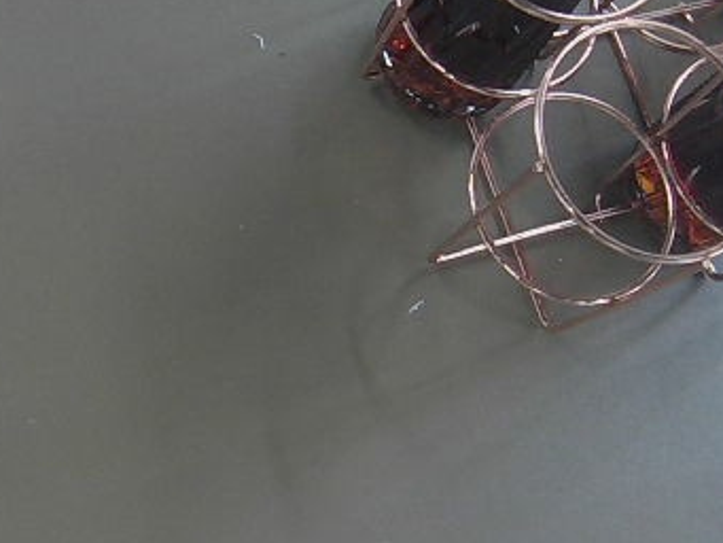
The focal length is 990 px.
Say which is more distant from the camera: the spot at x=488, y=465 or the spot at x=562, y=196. The spot at x=488, y=465.
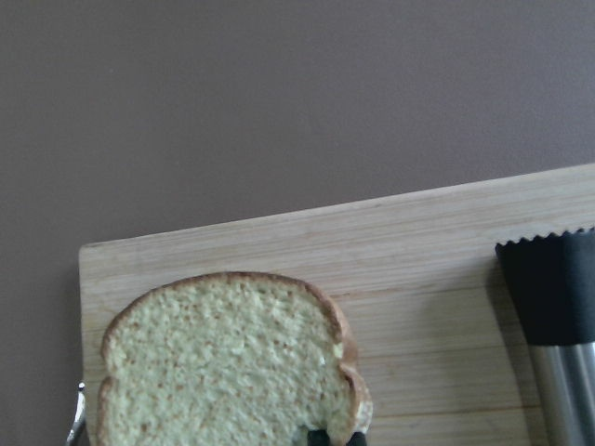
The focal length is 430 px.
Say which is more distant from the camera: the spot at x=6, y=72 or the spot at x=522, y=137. The spot at x=6, y=72.
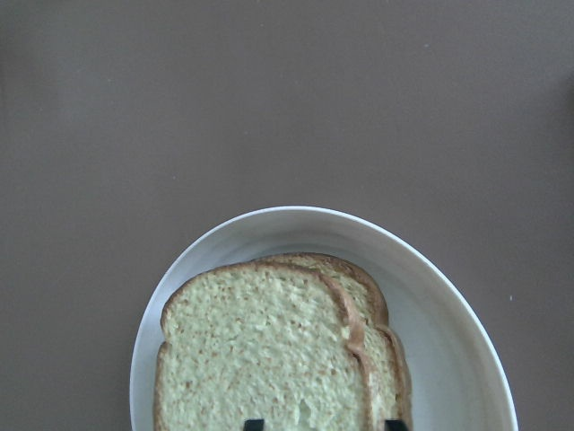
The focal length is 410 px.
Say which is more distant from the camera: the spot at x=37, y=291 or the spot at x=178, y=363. The spot at x=37, y=291.
